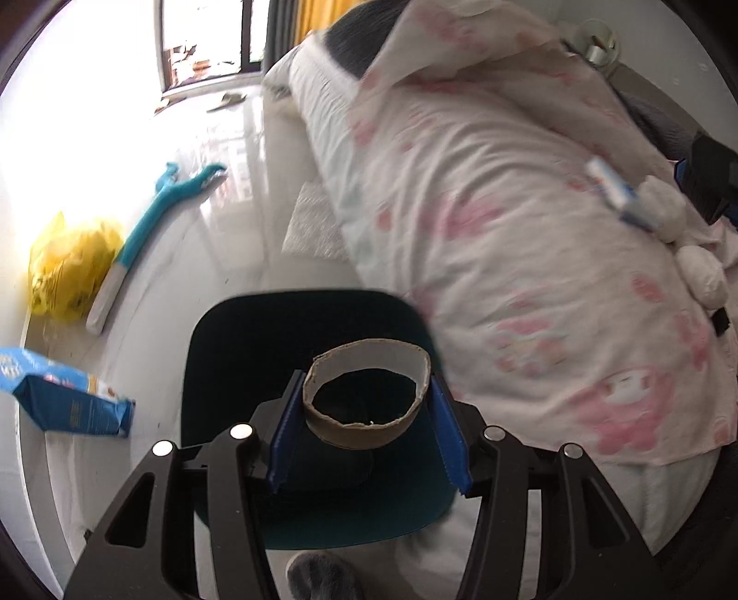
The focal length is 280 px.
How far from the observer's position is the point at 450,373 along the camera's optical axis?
230mm

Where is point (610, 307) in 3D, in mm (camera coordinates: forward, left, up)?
(111, -131, -1)

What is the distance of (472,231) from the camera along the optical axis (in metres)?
0.188

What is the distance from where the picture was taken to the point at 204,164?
79.7 centimetres

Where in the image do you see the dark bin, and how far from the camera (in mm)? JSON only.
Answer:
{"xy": [231, 351], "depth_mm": 263}

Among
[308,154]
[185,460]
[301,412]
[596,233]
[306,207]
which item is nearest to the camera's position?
[185,460]

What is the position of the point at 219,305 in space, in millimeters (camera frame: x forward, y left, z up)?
(234, 134, 1)

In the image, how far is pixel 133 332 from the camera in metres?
0.467

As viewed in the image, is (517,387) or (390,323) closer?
(517,387)

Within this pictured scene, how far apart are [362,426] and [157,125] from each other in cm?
176.1

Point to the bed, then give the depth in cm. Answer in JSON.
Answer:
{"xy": [508, 231], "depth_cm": 16.5}

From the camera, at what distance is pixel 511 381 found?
0.160 meters

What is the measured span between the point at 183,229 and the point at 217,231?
11.3 centimetres

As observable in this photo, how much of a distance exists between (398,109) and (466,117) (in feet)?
0.279

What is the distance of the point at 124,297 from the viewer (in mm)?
501

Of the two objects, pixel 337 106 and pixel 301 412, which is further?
pixel 337 106

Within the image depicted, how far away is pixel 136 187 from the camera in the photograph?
700mm

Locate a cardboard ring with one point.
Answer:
[369,393]

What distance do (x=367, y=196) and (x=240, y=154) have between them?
0.823 meters

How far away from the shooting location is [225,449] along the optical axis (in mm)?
65
